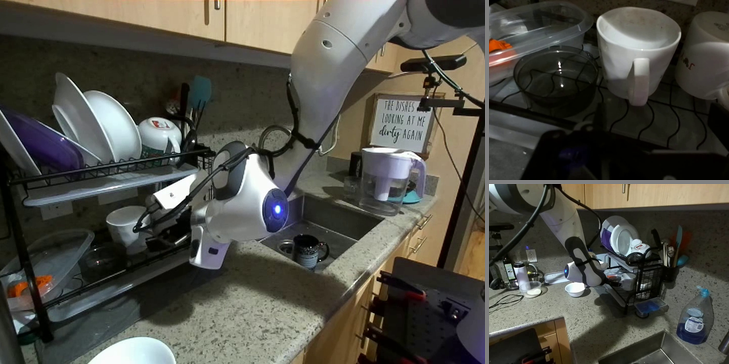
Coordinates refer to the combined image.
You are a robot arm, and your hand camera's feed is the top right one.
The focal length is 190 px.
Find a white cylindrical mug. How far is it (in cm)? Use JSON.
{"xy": [620, 70], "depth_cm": 22.4}
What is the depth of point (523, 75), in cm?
26.1
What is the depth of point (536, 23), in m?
0.393
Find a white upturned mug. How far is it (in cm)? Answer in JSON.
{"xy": [713, 57], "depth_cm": 24.5}
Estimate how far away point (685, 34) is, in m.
0.375
